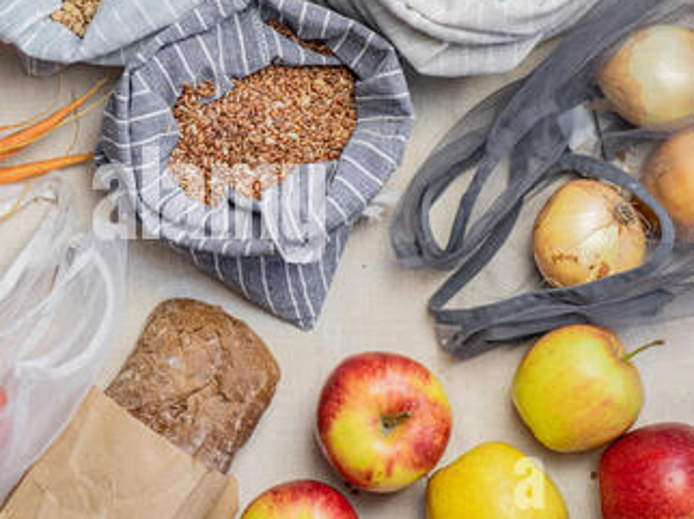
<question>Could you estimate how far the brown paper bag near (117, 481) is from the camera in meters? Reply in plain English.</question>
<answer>Maybe 0.754 m.</answer>
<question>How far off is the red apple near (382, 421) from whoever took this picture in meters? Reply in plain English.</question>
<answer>0.757 m or so.</answer>
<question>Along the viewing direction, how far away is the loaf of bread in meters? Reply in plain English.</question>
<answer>Around 0.786 m.</answer>
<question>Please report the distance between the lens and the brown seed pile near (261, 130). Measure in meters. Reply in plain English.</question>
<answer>The depth is 0.802 m.</answer>
